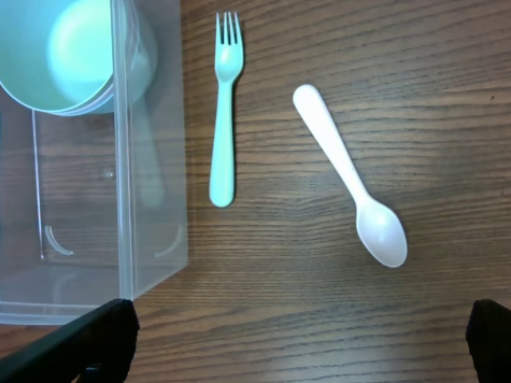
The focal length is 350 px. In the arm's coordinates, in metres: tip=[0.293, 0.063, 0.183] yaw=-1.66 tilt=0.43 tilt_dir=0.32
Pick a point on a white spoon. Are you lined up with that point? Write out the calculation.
White spoon: pixel (380, 227)
Spot straight below the gripper: (339, 226)
Offset right in the image ≈ 0.032 m
Offset up in the image ≈ 0.002 m
Image right, in the arm's axes = (cos(yaw), sin(yaw)) = (cos(-1.66), sin(-1.66)) = (-0.089, -0.996)
Image up, in the arm's axes = (-sin(yaw), cos(yaw)) = (0.996, -0.089)
Move = offset right × image right + offset up × image up = 0.032 × (-0.089, -0.996) + 0.002 × (0.996, -0.089) = (-0.001, -0.032) m
Target = tip + move = (0.293, 0.063) + (-0.001, -0.032) = (0.292, 0.031) m
Distance to move = √((-0.001)² + (-0.032)²) = 0.032 m
Lined up (within 0.02 m)? 0.032 ≥ 0.02, so no
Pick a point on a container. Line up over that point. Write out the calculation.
Container: pixel (90, 215)
Spot straight below the gripper: (339, 226)
Offset right in the image ≈ -0.236 m
Offset up in the image ≈ 0.001 m
Image right, in the arm's axes = (cos(yaw), sin(yaw)) = (cos(-1.66), sin(-1.66)) = (-0.089, -0.996)
Image up, in the arm's axes = (-sin(yaw), cos(yaw)) = (0.996, -0.089)
Move = offset right × image right + offset up × image up = -0.236 × (-0.089, -0.996) + 0.001 × (0.996, -0.089) = (0.022, 0.235) m
Target = tip + move = (0.293, 0.063) + (0.022, 0.235) = (0.315, 0.298) m
Distance to move = √(0.022² + 0.235²) = 0.236 m
Already lined up (within 0.02 m)? 0.236 ≥ 0.02, so no
